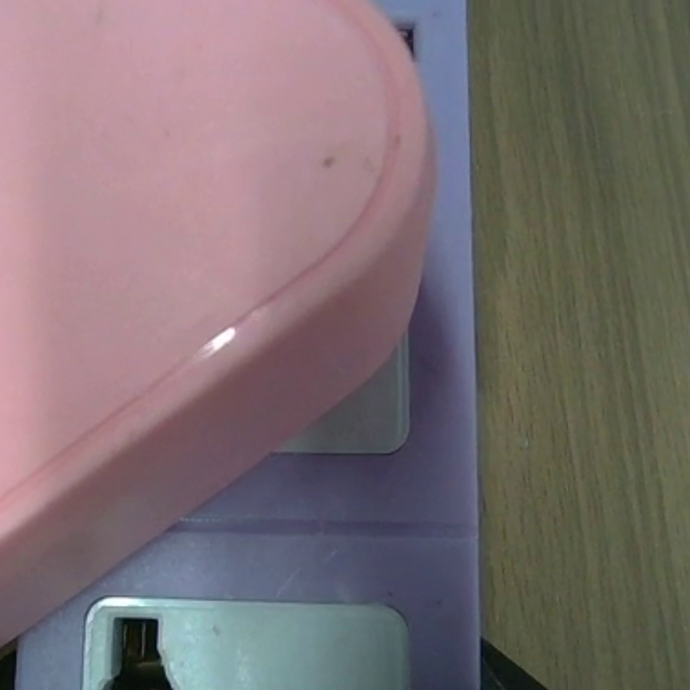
Rebuilding this photo as paper cutout layers, should the pink block near x=15, y=268 be placed in front of the purple power strip? -> yes
If you average the pixel positions of the pink block near x=15, y=268 and the purple power strip, is the result to the left or right of the pink block near x=15, y=268? -> right
To wedge a folded napkin into the gap between the purple power strip and the pink block near x=15, y=268, which side of the pink block near x=15, y=268 should it go against, from the camera's view: right or left? -> right
Which statement about distance from the camera is true: the purple power strip is nearer or the pink block near x=15, y=268 is nearer? -> the pink block is nearer
